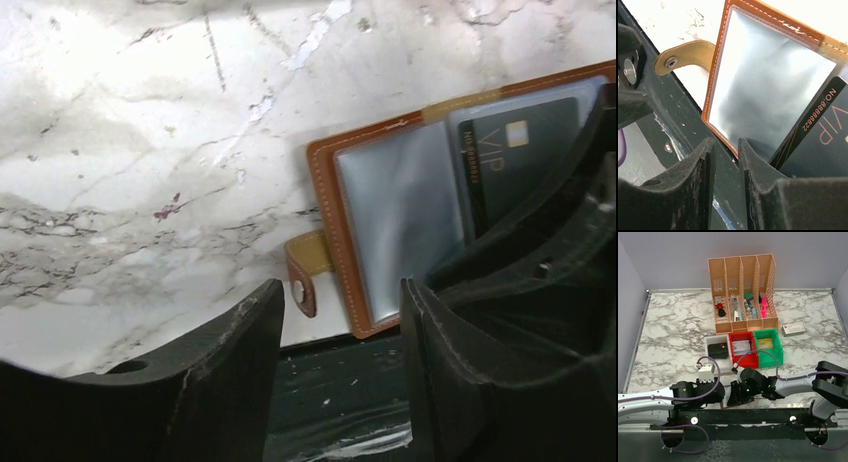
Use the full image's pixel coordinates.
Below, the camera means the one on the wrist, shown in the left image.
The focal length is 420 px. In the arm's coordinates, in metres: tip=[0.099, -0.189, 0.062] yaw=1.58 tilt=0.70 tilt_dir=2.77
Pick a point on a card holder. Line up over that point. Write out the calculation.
Card holder: pixel (390, 216)
Where the gripper would land: (315, 252)
Error right in the picture ≈ 0.036 m
Error up in the picture ≈ 0.016 m
Picture right, in the arm's axes = (cos(yaw), sin(yaw)) = (cos(1.58), sin(1.58)) = (-0.009, 1.000)
Picture up, in the arm's axes = (-sin(yaw), cos(yaw)) = (-1.000, -0.009)
Move = error right × picture right + error up × picture up = 0.036 × (-0.009, 1.000) + 0.016 × (-1.000, -0.009) = (-0.016, 0.036) m
New position = tip + move = (0.099, -0.189) + (-0.016, 0.036) = (0.083, -0.153) m
Distance to move = √((-0.016)² + 0.036²) = 0.039 m
Lined up before the move (within 0.02 m)? 0.039 ≥ 0.02, so no
